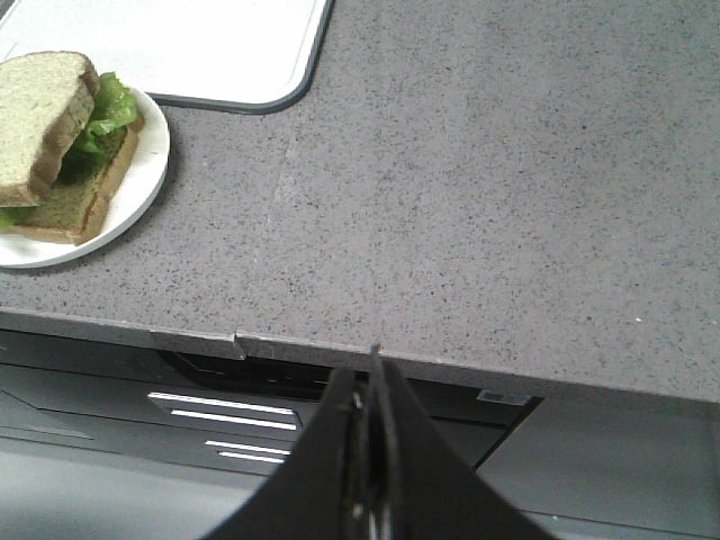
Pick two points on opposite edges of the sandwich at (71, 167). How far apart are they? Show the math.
Real span: about 14.3 cm
Edge pixels: (71, 52), (71, 242)
Span in pixels = 242 - 52 = 190 px
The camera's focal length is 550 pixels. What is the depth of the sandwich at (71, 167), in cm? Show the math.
Distance = focal length * real span / span in pixels = 550 * 14.3 / 190 = 41.4 cm
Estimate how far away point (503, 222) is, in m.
0.410
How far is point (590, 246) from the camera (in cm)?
39.7
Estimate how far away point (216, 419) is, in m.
0.692
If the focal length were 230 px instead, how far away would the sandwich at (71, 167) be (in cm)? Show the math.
Distance = focal length * real span / span in pixels = 230 * 14.3 / 190 = 17.3 cm
